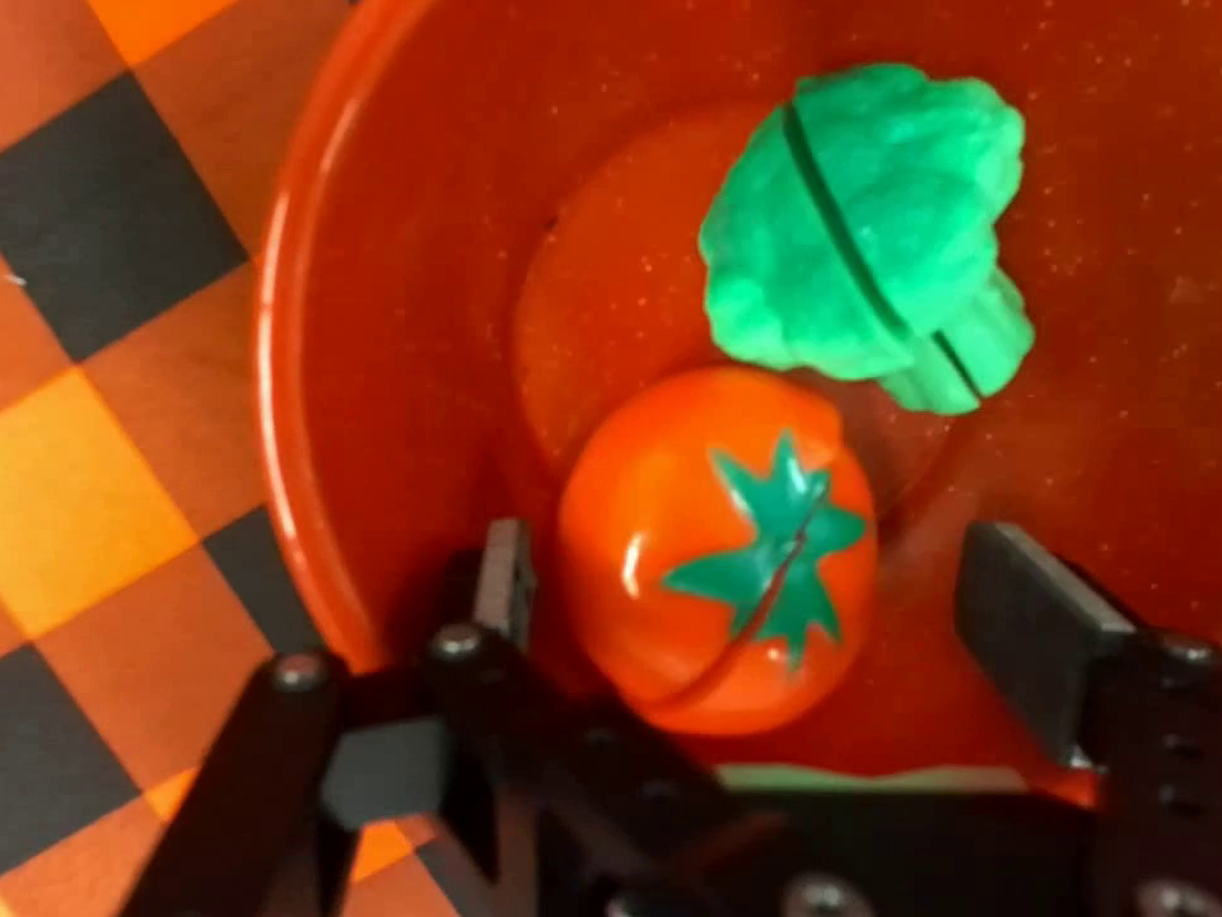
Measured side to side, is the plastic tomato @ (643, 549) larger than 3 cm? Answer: Yes
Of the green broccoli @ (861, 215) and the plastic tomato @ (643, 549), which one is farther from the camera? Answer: The plastic tomato
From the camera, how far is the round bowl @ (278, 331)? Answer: About 14.0 cm
